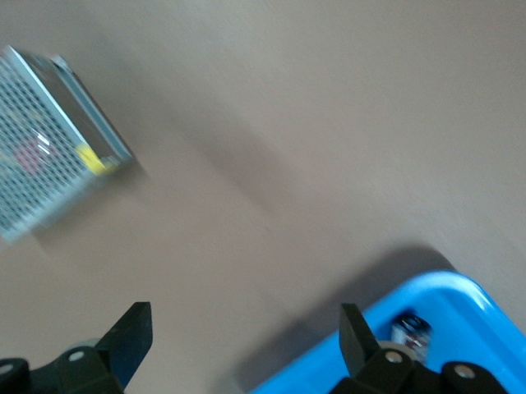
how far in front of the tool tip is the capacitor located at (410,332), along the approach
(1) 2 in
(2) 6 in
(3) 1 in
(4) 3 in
(4) 3 in
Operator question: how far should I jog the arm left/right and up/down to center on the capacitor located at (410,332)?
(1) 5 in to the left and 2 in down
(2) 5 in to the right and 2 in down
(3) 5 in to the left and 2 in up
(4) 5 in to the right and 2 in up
(2) 5 in to the right and 2 in down
